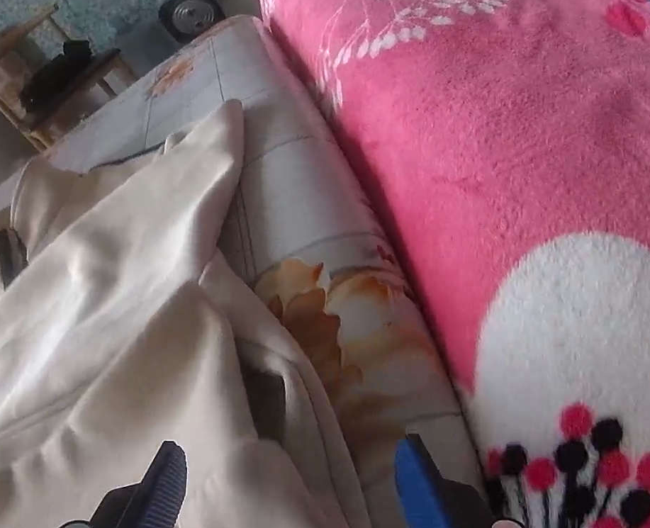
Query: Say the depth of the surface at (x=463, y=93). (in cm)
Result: About 21.4 cm
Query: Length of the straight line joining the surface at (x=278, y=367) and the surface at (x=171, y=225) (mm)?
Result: About 146 mm
